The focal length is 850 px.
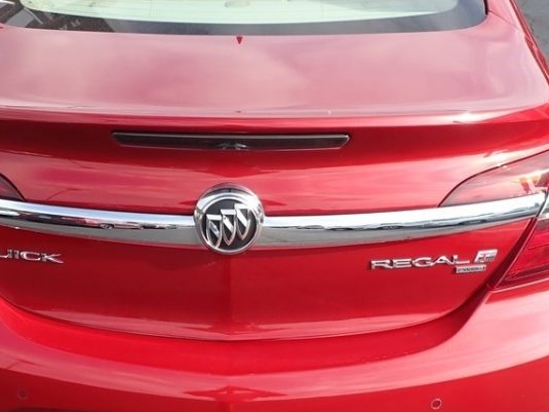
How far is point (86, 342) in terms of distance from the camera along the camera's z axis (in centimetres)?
170

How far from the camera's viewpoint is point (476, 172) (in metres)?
1.69

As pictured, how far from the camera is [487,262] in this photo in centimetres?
174

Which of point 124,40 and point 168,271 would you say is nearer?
point 168,271

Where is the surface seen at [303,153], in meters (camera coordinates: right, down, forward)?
(0.05, -0.10, 1.64)

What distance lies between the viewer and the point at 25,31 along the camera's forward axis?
210 centimetres

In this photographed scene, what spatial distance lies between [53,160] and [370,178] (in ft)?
2.04

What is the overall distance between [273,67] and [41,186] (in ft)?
1.85

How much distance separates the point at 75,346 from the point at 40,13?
992mm

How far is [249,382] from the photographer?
65.2 inches

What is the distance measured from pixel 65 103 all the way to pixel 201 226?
383mm

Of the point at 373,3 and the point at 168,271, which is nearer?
the point at 168,271

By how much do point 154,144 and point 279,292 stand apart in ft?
1.26

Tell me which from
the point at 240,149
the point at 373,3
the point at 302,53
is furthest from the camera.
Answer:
the point at 373,3

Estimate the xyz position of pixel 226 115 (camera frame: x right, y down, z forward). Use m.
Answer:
(-0.09, -0.17, 1.63)

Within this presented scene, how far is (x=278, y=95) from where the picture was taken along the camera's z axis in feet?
5.65

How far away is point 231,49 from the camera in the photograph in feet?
6.33

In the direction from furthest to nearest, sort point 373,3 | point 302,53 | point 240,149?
point 373,3 → point 302,53 → point 240,149

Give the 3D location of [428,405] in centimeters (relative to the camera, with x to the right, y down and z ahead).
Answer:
(30, 39, 169)

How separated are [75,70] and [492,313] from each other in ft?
3.35

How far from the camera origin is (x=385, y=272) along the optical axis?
1707 mm

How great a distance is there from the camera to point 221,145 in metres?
1.62

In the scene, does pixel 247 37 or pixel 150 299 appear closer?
pixel 150 299
